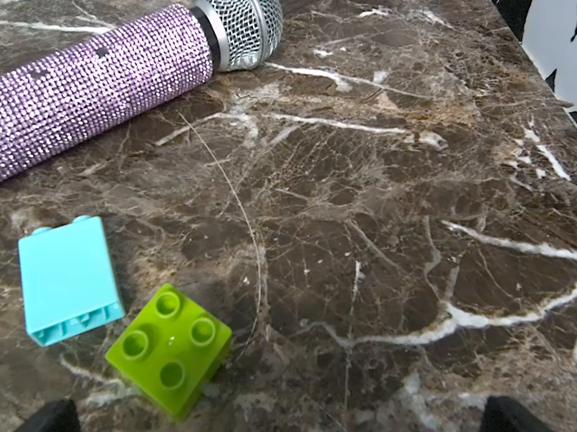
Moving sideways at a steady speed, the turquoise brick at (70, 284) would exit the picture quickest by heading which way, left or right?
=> Left.
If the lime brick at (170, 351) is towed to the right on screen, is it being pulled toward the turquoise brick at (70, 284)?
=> No.
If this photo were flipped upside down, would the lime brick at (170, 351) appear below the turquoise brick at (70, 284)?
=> No.
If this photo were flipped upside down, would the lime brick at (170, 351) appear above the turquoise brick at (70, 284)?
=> Yes.
